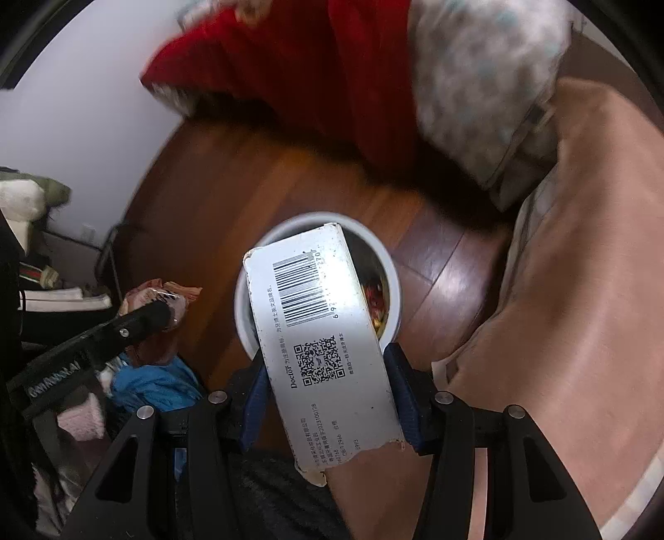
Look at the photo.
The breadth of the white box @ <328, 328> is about 5.1 cm.
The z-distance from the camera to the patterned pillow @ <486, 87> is 21.1 cm.
